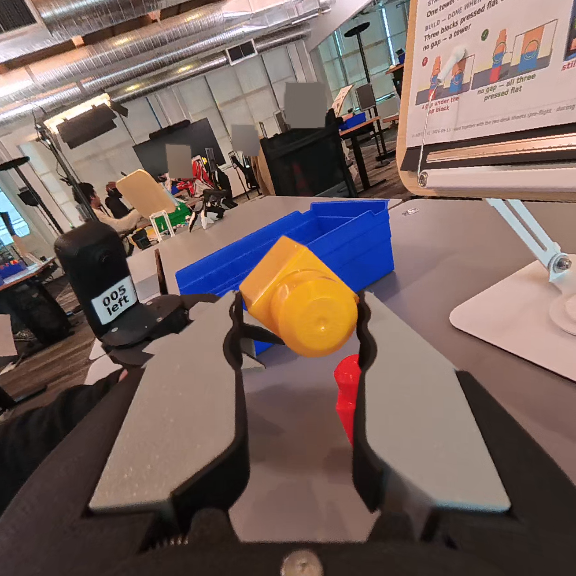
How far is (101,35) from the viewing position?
17.932 feet

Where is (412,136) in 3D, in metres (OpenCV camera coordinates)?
(0.118, -0.136, 0.345)

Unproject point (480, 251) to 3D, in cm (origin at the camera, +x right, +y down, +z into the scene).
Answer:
(26.4, -4.4, 48.1)

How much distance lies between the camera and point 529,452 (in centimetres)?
6.6

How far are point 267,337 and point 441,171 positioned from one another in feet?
0.619

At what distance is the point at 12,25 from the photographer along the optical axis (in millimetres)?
3634

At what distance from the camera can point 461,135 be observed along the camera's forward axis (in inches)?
11.37

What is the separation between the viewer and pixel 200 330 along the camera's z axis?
10.8 centimetres

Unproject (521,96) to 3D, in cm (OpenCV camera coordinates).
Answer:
(15.3, -12.1, 24.1)

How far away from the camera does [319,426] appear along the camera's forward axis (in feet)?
0.994

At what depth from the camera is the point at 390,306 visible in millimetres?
442

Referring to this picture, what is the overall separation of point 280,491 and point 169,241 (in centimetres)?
161.3

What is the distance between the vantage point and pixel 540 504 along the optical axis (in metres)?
0.056

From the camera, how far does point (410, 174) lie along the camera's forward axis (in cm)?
35.3

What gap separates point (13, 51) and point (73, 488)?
512.7 cm
